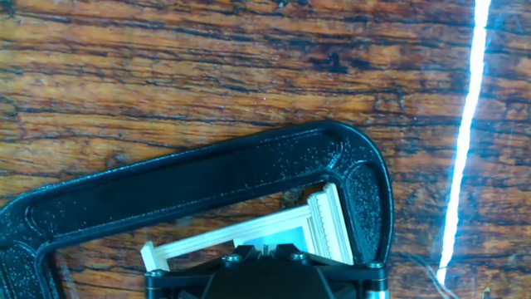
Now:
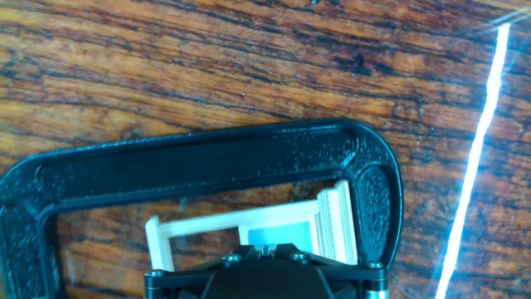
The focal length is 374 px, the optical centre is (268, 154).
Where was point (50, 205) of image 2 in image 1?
[45, 242]
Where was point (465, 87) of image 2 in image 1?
[443, 72]
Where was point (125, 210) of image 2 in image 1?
[120, 237]
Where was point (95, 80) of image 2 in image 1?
[72, 112]
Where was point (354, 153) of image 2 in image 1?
[339, 154]
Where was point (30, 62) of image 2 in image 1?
[4, 101]
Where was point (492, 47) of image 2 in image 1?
[467, 29]
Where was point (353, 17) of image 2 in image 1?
[323, 15]
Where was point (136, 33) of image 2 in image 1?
[106, 59]
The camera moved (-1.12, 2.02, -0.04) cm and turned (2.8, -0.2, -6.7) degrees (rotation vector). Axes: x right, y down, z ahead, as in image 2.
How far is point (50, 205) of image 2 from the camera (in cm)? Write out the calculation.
In image 1: (45, 242)
Lens distortion: small
Corrected for the turn = (45, 242) rotated by (-2.8, 0.2, 6.7) degrees = (34, 234)
Disparity in y = 234 - 205 = 29 px
Pixels from centre = 234 - 154 = 80 px
Depth = (focal length * move down - pixels from centre * move ahead) / disparity = (374 * 2.02 - 80 * (-0.04)) / 29 = (755.48 - (-3.2)) / 29 = 758.68 / 29 = 26.2 cm
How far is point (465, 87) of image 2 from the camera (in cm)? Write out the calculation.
In image 1: (443, 72)
Lens distortion: small
Corrected for the turn = (443, 72) rotated by (-2.8, 0.2, 6.7) degrees = (450, 112)
Disparity in y = 112 - 87 = 25 px
Pixels from centre = 112 - 154 = -42 px
Depth = (focal length * move down - pixels from centre * move ahead) / disparity = (374 * 2.02 - (-42) * (-0.04)) / 25 = (755.48 - 1.68) / 25 = 753.8 / 25 = 30.2 cm
